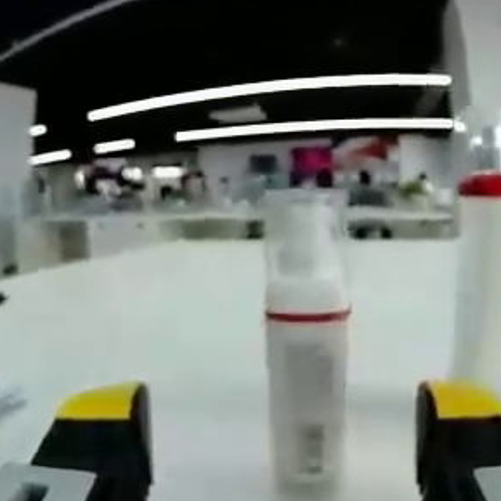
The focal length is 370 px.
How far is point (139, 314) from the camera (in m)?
0.381
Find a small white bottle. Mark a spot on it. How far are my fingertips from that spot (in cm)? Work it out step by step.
Where the fingertips would meet: at (314, 379), depth ≈ 12.8 cm
Small white bottle: at (305, 229), depth ≈ 12.1 cm
Forward = object depth − fingertip depth = 12.1 − 12.8 = -0.7 cm
Right of the fingertips ≈ -0.4 cm
Down from the fingertips ≈ -5.5 cm
Distance = √(forward² + right² + down²) = √((-0.7)² + (-0.4)² + (-5.5)²) = 5.6 cm
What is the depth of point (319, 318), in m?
0.116
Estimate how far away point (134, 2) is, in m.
2.759
